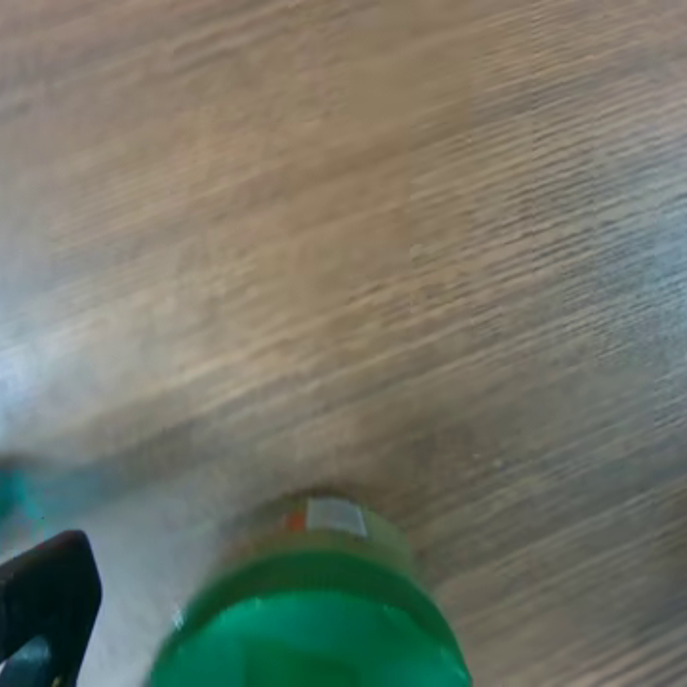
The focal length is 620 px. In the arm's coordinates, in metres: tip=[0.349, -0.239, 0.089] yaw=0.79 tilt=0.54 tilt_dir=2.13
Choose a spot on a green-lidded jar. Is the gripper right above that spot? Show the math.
Green-lidded jar: pixel (315, 617)
Spot straight below the gripper: (362, 474)
Gap right in the picture ~ -0.013 m
Gap up in the picture ~ -0.013 m
Picture right, in the arm's axes = (cos(yaw), sin(yaw)) = (cos(0.79), sin(0.79)) = (0.704, 0.710)
Picture up, in the arm's axes = (-sin(yaw), cos(yaw)) = (-0.710, 0.704)
Move = gap right * picture right + gap up * picture up = -0.013 * (0.704, 0.710) + (-0.013) * (-0.710, 0.704) = (0.000, -0.018) m
Target = tip + move = (0.349, -0.239) + (0.000, -0.018) = (0.349, -0.257) m
Distance to move = sqrt(0.000**2 + (-0.018)**2) = 0.018 m
Lined up (within 0.02 m)? 0.018 < 0.02, so yes
